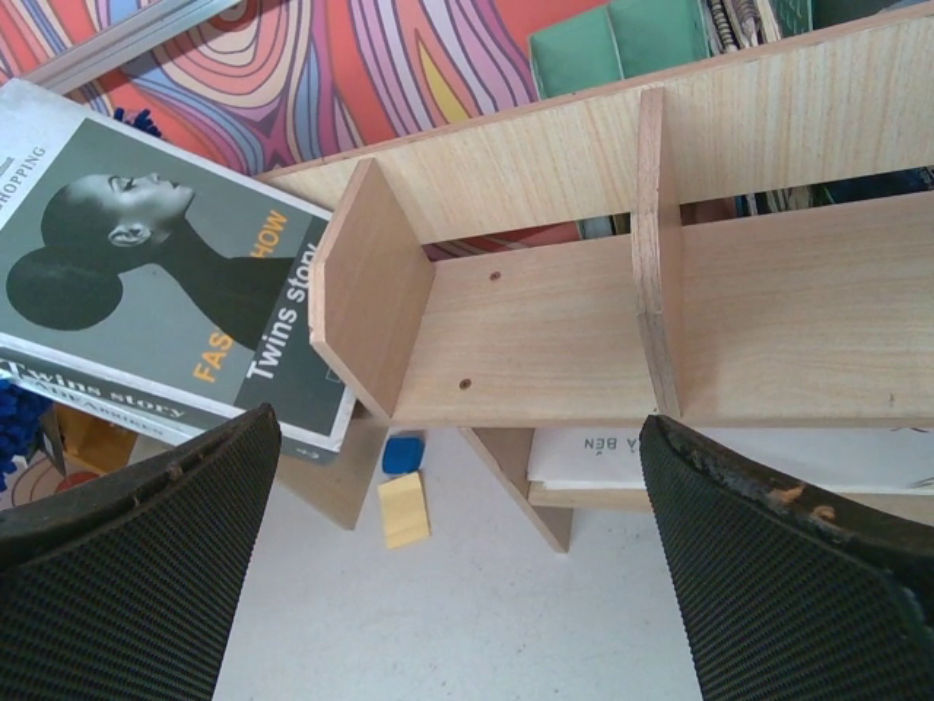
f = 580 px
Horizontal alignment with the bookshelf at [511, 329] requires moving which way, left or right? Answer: With respect to the fingers, the bookshelf at [511, 329] is located on the right.
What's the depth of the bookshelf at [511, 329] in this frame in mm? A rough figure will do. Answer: The bookshelf at [511, 329] has a depth from the camera of 393 mm.
